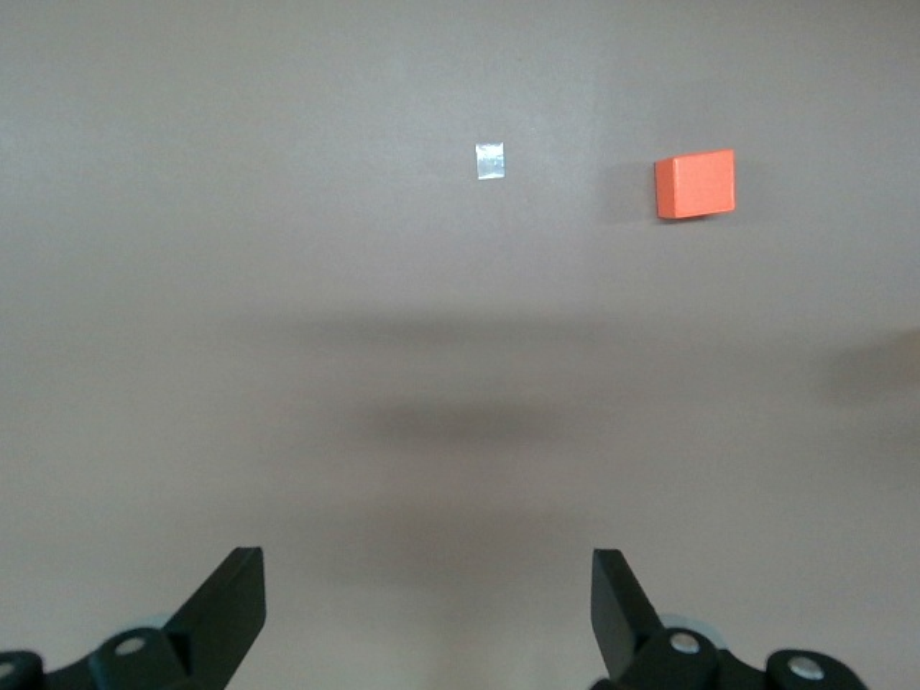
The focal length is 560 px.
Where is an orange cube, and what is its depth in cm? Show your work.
Position in the image: (695, 183)
Edge pixels: (656, 187), (733, 181)
Span in pixels = √((733 - 656)² + (187 - 181)²) = 77 px
Actual span ≈ 6.2 cm
Distance from the camera = focal length × actual span / span in pixels = 560 × 6.2 / 77 = 45.1 cm
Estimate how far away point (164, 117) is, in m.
0.494
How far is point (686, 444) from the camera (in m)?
0.560
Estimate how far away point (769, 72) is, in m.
0.476
